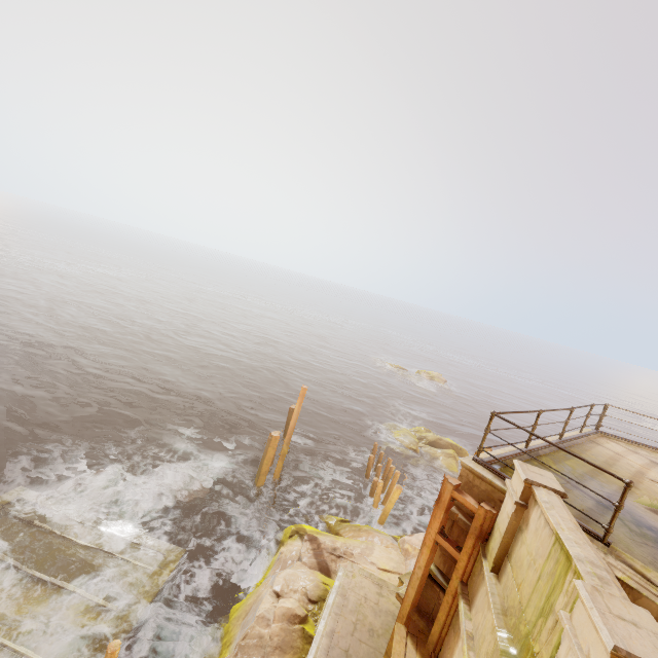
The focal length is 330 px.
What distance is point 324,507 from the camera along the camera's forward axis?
17.2m

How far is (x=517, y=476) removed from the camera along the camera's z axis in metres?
4.91

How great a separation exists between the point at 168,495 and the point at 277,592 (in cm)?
711

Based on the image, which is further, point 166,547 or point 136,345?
point 136,345

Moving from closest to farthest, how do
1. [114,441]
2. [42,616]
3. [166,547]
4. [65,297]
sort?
[42,616], [166,547], [114,441], [65,297]

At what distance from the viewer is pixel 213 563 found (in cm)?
1246

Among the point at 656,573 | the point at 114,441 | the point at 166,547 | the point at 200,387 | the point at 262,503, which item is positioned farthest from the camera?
the point at 200,387

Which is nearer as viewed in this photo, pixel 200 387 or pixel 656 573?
pixel 656 573

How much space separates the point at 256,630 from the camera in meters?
8.43

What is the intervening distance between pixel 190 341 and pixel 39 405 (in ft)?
65.4

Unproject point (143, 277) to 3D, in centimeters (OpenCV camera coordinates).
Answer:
(-4442, -1243, 7875)

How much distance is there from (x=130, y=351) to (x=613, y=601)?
3522cm

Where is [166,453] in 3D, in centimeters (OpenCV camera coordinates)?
(-868, 665, 1752)

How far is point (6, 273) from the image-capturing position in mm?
46656

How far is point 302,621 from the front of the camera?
887 centimetres

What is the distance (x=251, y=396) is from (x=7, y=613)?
19862mm

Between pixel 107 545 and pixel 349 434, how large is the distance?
17590mm

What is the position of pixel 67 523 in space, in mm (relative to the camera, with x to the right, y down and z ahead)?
(-9252, 6889, 11633)

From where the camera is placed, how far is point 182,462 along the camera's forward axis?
17188 mm

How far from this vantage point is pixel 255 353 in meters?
41.5

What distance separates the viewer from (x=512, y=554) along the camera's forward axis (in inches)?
179

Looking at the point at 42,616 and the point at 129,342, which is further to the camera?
the point at 129,342

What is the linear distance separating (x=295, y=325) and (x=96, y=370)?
46.0 m
